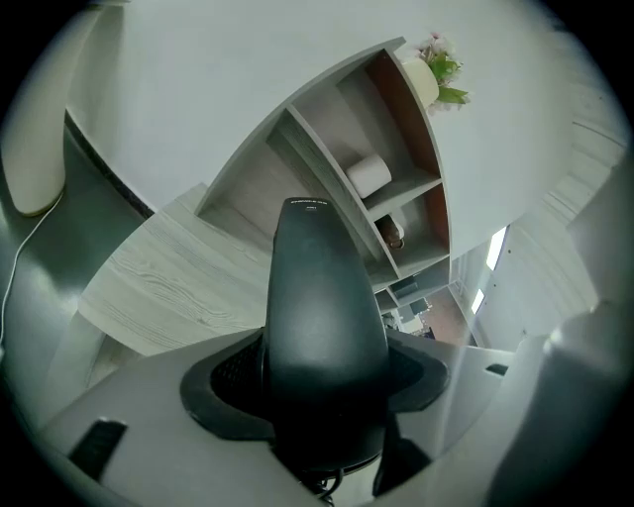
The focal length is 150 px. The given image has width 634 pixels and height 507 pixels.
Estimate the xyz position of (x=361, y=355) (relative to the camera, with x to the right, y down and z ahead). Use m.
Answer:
(0.024, 0.059, 0.074)

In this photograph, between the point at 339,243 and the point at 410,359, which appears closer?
the point at 410,359

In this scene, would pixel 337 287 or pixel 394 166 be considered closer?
pixel 337 287

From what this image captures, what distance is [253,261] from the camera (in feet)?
1.409

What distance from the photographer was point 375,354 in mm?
75

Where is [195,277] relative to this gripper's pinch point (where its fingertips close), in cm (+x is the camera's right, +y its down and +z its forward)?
(-26.9, -0.3, 15.4)

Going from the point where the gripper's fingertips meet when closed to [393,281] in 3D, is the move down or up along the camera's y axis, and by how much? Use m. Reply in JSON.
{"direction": "down", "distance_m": 0.055}

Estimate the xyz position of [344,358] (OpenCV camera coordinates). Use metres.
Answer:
(0.014, 0.059, 0.073)

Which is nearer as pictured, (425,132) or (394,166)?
(425,132)

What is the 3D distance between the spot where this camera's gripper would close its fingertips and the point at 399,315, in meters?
2.907

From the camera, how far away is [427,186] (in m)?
0.295

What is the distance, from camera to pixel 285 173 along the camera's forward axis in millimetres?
405

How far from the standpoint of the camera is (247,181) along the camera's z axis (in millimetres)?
409

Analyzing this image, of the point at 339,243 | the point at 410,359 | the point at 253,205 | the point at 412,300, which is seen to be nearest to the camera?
the point at 410,359

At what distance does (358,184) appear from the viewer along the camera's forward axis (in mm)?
331

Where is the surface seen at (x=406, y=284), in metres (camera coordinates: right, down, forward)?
(0.427, 0.149, 0.659)

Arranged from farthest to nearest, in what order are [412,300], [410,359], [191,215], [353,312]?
[412,300], [191,215], [353,312], [410,359]

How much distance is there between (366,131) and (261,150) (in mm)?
288

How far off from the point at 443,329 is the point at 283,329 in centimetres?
572.1

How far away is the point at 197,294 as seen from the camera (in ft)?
0.829

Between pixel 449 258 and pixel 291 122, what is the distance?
2.222 feet

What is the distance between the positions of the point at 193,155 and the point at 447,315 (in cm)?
613.0

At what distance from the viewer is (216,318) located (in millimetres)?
263

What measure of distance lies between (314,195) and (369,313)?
1.411ft

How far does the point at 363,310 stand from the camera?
0.089m

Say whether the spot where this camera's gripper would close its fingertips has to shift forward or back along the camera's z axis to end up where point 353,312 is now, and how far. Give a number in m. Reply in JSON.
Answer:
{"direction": "back", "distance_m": 0.022}

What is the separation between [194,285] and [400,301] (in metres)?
0.842
